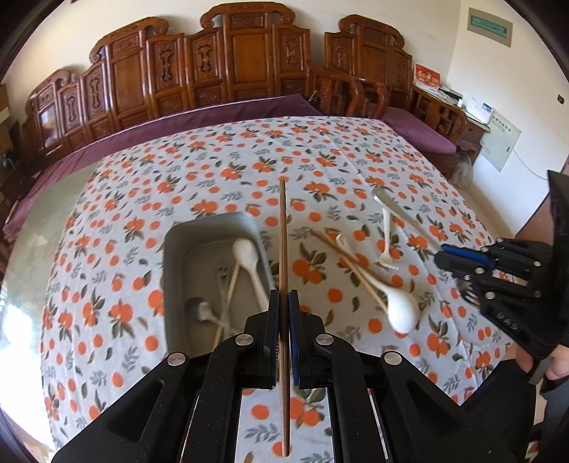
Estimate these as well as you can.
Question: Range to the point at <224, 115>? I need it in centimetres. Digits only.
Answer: 86.9

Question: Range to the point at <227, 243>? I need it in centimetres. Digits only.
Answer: 31.0

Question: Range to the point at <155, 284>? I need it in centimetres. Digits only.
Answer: 26.7

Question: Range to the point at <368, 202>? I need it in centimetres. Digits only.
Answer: 38.5

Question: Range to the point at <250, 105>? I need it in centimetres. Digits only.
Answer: 95.1

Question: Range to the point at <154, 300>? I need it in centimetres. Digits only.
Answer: 25.4

